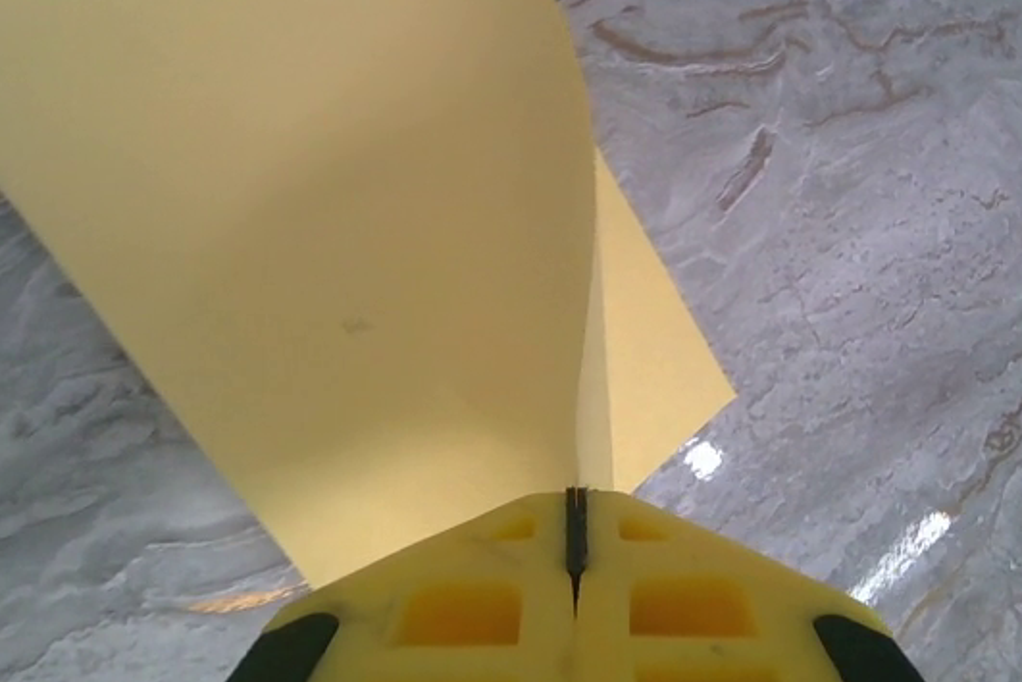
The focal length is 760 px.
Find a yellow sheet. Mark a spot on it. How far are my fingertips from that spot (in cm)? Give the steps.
Where the fingertips would meet: at (574, 538), depth ≈ 9.3 cm
Yellow sheet: at (256, 60), depth ≈ 13.2 cm
Forward = object depth - fingertip depth = 13.2 - 9.3 = 3.9 cm
Right of the fingertips ≈ -5.5 cm
Down from the fingertips ≈ -6.9 cm
Straight-line distance = √(forward² + right² + down²) = √(3.9² + (-5.5)² + (-6.9)²) = 9.6 cm
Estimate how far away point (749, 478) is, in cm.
17.9
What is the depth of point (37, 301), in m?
0.118
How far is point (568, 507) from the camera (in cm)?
8.4
